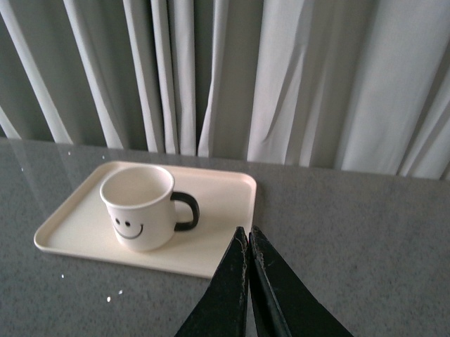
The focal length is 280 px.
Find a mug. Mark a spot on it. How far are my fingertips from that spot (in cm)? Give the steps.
Where the fingertips would meet: pixel (247, 234), depth ≈ 10.0 cm
Mug: pixel (135, 219), depth ≈ 34.4 cm
Forward = object depth - fingertip depth = 34.4 - 10.0 = 24.4 cm
Right of the fingertips ≈ -11.9 cm
Down from the fingertips ≈ 3.6 cm
Total distance = sqrt(forward^2 + right^2 + down^2) = sqrt(24.4^2 + (-11.9)^2 + 3.6^2) = 27.4 cm
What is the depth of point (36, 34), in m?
0.525
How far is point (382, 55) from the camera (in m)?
0.418
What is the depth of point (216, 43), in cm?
43.0
